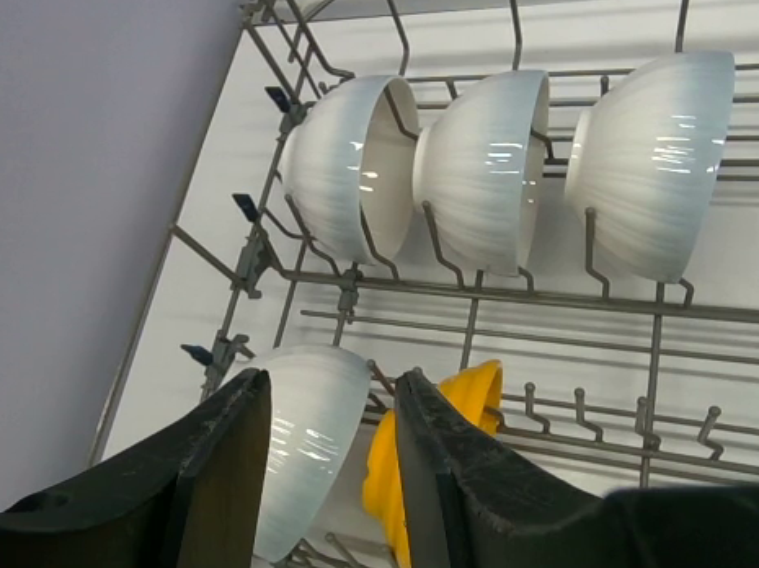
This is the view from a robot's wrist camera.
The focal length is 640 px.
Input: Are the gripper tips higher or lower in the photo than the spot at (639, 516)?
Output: Higher
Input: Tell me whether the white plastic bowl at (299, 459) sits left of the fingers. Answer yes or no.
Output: Yes
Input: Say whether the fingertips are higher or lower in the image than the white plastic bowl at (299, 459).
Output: Higher
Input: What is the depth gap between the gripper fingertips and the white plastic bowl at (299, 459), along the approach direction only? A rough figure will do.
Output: Approximately 5 cm
